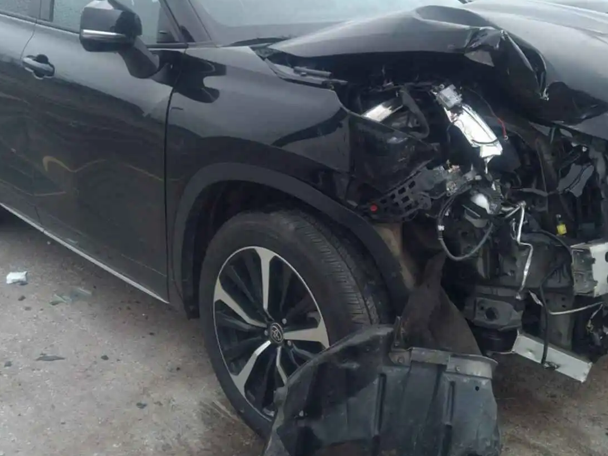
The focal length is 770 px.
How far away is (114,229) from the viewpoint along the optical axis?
337 centimetres

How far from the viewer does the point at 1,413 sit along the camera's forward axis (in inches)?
127

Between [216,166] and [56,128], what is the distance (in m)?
1.12

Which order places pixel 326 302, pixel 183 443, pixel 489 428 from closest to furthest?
1. pixel 489 428
2. pixel 326 302
3. pixel 183 443

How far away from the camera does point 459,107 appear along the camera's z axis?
2.48 m

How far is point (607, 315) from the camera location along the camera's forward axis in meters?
2.63

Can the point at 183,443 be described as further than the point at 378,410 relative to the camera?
Yes

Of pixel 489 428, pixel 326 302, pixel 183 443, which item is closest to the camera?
pixel 489 428

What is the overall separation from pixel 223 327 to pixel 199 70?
0.98 meters

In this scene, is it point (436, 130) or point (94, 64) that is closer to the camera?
point (436, 130)

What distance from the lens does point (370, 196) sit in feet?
7.83

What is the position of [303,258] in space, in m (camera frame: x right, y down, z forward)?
(0.00, 0.10, 2.54)

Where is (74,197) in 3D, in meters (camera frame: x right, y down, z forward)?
(-1.04, -0.14, 3.54)

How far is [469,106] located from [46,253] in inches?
123

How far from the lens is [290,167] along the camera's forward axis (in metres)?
2.53

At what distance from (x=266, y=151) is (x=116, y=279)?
2.07 meters

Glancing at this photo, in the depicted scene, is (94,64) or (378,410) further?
(94,64)

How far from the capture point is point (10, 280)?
4350 mm

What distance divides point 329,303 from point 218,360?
0.73 metres

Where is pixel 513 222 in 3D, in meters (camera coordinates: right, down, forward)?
(0.67, -0.02, 2.43)

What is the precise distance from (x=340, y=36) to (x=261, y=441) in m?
1.53

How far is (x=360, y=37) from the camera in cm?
242

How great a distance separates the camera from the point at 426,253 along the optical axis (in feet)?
8.24
